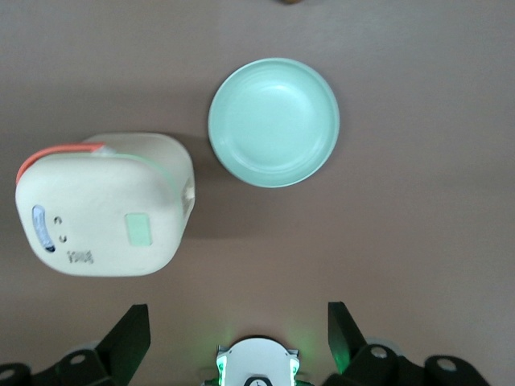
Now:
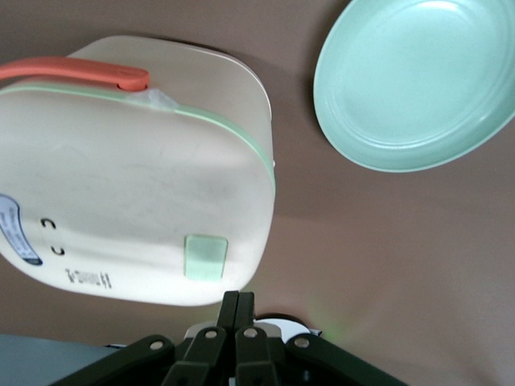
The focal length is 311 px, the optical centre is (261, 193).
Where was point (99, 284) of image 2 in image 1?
[86, 260]
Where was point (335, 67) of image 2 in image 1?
[223, 130]
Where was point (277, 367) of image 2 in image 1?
on the gripper
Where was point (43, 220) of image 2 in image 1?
[56, 218]
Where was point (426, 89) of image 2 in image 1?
[283, 132]
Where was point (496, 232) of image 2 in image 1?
[387, 222]
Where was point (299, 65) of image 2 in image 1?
[204, 133]
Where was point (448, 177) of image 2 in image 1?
[328, 186]
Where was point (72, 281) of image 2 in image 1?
[71, 262]
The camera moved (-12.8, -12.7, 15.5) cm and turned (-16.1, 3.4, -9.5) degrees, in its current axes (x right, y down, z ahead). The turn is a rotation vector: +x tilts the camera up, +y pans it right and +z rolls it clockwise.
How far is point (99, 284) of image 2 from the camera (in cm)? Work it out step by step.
Match in image 1: (86, 260)
Lens distortion: small
Corrected for the turn = (86, 260) rotated by (16.1, -3.4, 9.5) degrees = (61, 141)
Parallax in y = 141 − 284 = -143 px
Pixels from centre = 141 − 193 = -52 px
Depth = (focal length × move down − pixels from centre × move ahead) / parallax = (311 × (-12.7) − (-52) × 15.5) / (-143) = (-3949.7 − (-806)) / (-143) = -3143.7 / (-143) = 22.0 cm
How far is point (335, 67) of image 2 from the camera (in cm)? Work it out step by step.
Match in image 1: (223, 130)
Lens distortion: small
Corrected for the turn = (223, 130) rotated by (16.1, -3.4, 9.5) degrees = (219, 22)
Parallax in x = 219 − 335 = -116 px
Pixels from centre = 219 − 261 = -42 px
Depth = (focal length × move right − pixels from centre × move ahead) / parallax = (311 × (-12.8) − (-42) × 15.5) / (-116) = (-3980.8 − (-651)) / (-116) = -3329.8 / (-116) = 28.7 cm
